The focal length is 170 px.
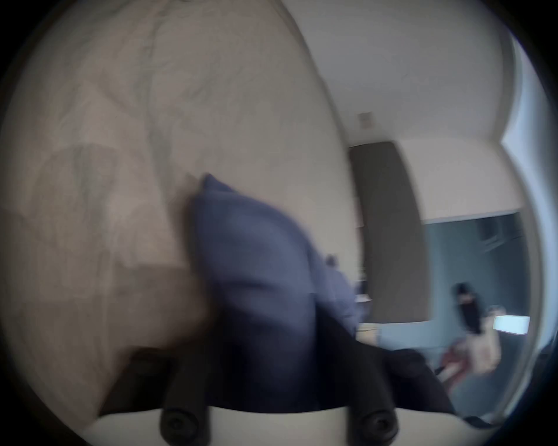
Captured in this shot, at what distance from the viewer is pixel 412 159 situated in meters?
1.090

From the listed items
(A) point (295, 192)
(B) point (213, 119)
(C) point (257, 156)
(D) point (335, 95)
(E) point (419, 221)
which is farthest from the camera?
(D) point (335, 95)

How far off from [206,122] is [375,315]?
3.803 ft

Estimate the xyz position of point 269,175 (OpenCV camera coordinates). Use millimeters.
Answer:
(-10, -46, 158)

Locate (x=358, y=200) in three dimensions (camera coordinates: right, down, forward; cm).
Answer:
(60.5, -17.4, 116.4)

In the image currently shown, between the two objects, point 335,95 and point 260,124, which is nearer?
point 260,124

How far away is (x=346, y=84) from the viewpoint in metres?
0.877

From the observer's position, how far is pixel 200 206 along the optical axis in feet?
0.253

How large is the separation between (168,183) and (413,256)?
3.972 feet

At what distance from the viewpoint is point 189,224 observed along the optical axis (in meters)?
0.077

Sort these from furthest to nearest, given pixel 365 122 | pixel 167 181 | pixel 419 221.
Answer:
pixel 365 122 → pixel 419 221 → pixel 167 181

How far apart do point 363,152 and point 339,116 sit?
38.0cm

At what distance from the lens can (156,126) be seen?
0.062m

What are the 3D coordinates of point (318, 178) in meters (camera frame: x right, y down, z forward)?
(0.082, -0.092, 0.329)

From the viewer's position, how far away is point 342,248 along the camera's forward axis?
1.690 ft

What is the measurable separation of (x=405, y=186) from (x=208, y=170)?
1380 mm

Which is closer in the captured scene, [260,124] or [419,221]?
[260,124]

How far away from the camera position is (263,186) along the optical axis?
0.148m

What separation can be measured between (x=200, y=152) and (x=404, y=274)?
116.6 cm

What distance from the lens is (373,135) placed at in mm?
1265

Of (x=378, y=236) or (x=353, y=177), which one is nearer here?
(x=378, y=236)

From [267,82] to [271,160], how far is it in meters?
0.126

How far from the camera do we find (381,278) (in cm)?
88.5
